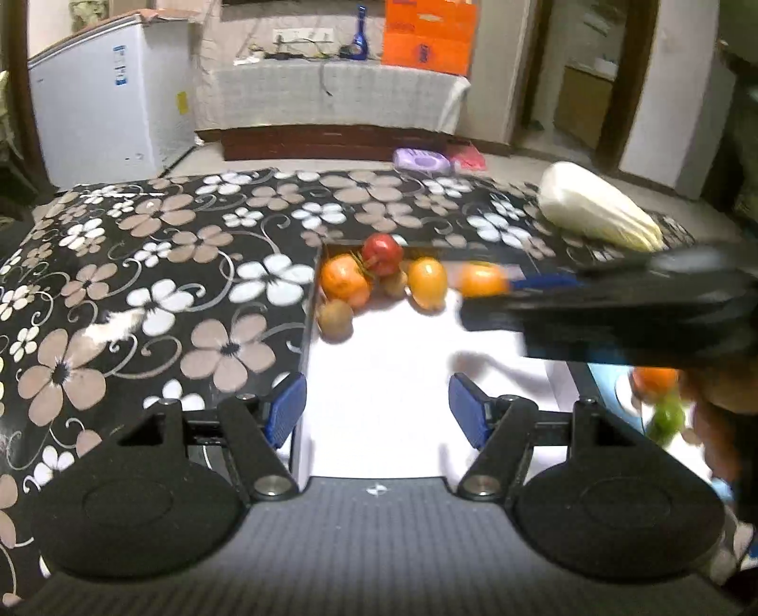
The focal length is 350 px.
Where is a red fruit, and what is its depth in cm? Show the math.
Position in the image: (380, 253)
Edges: (366, 239), (397, 270)
Span in pixels = sqrt((397 - 366)^2 + (270 - 239)^2) = 44 px
Real span ≈ 3.2 cm
Distance = focal length * real span / span in pixels = 350 * 3.2 / 44 = 25.5 cm
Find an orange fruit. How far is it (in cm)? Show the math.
Position in the image: (343, 281)
Edges: (330, 259), (358, 308)
Span in pixels = sqrt((358 - 330)^2 + (308 - 259)^2) = 56 px
Real span ≈ 4.2 cm
Distance = focal length * real span / span in pixels = 350 * 4.2 / 56 = 26.2 cm
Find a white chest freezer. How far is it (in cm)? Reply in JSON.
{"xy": [112, 97], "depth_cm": 108.5}
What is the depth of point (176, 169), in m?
1.573
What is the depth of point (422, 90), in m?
1.454
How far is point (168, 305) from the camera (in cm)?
26.2
